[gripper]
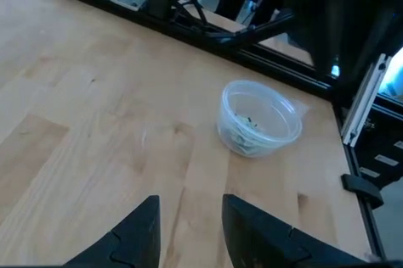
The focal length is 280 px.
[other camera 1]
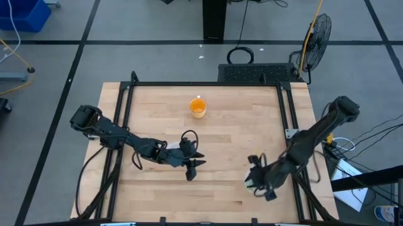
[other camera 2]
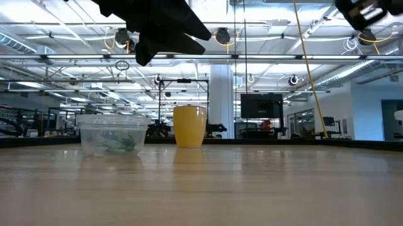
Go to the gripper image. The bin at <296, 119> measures 0.10 meters across.
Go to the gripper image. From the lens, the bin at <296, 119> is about 0.34 meters away.
